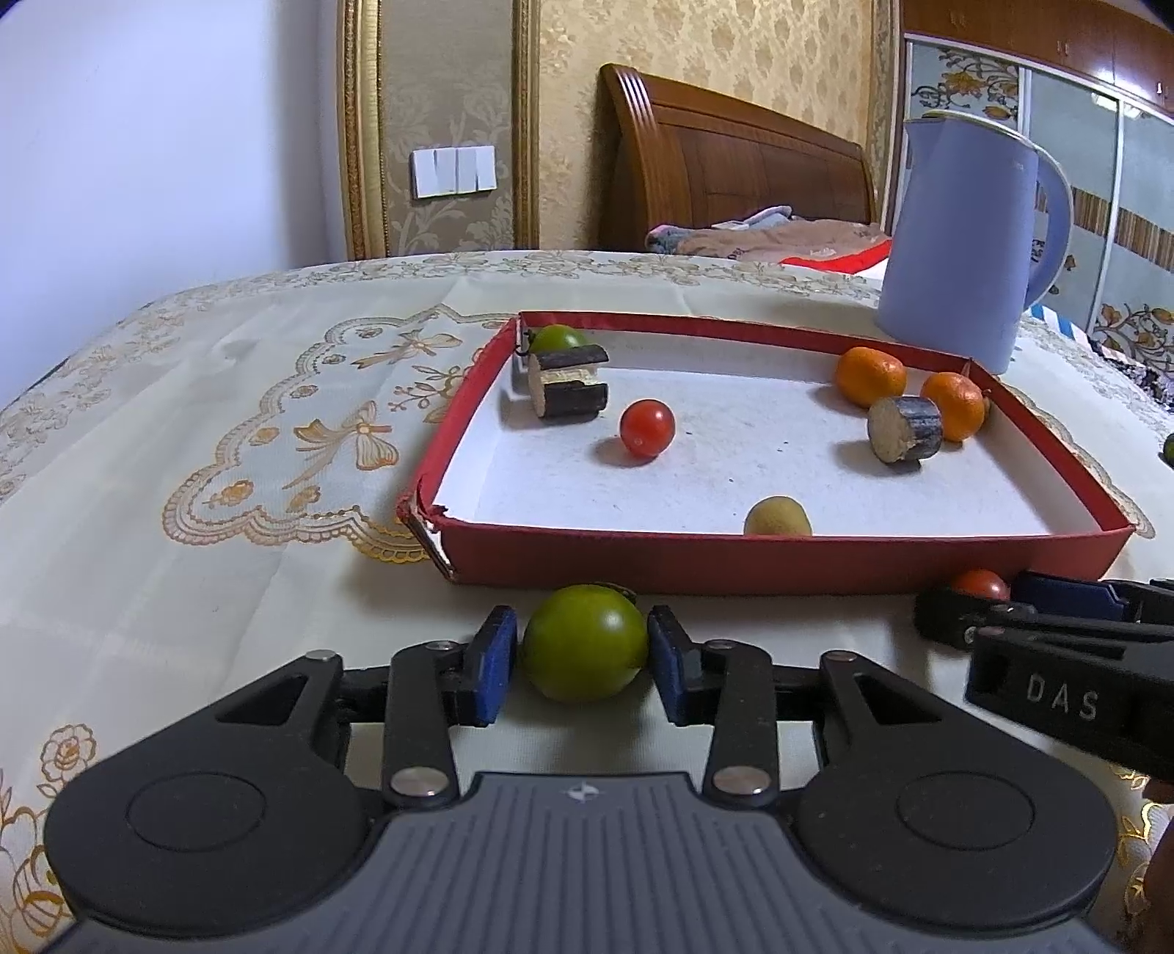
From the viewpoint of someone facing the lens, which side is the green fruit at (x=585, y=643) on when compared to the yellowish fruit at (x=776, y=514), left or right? right
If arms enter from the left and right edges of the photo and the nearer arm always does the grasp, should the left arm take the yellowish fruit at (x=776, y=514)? no
